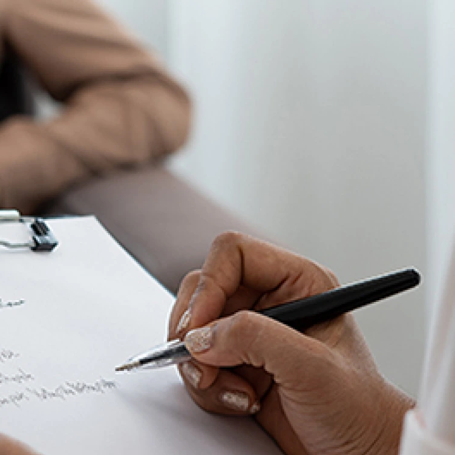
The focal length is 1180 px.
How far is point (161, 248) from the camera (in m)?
0.787
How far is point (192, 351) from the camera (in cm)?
53.9
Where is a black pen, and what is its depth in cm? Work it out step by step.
Pixel: (295, 314)
Edge pixels: (115, 369), (419, 276)
Size in pixels = √((419 − 115)² + (369 − 276)²) = 318 px
Actual size ≈ 14.8 cm
Distance from the camera = focal length × actual size / size in pixels = 1180 × 14.8 / 318 = 54.9 cm
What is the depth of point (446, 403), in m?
0.401
